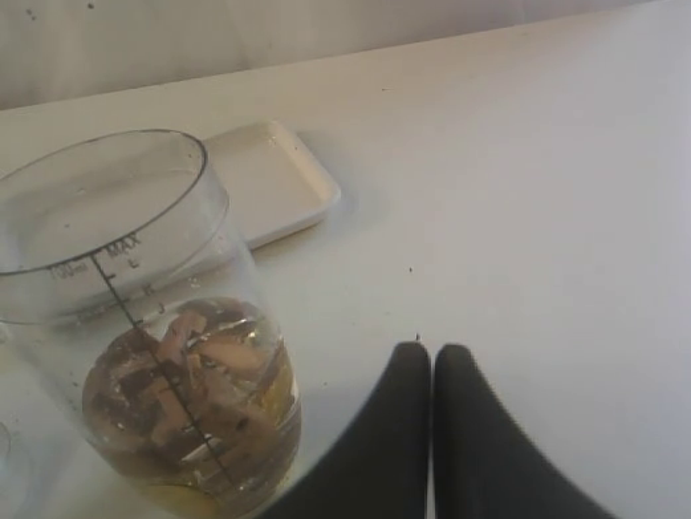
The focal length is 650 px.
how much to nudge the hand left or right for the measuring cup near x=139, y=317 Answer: left 90 millimeters
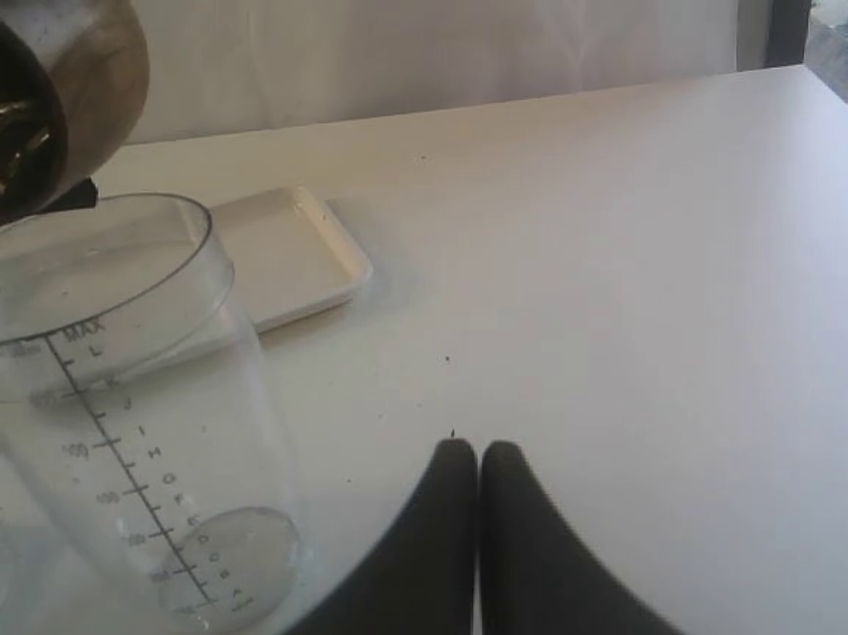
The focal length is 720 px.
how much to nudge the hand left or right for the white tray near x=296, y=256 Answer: left 121 millimeters
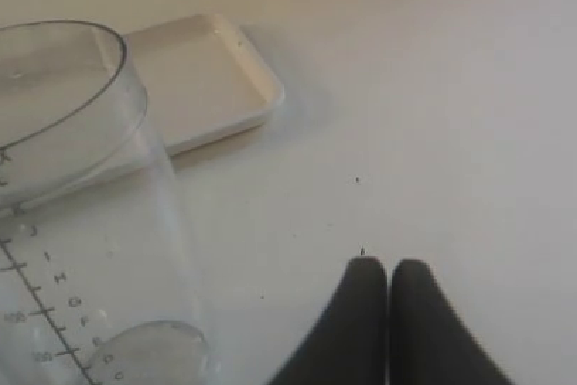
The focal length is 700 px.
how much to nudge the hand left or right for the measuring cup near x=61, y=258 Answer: left 96 millimeters
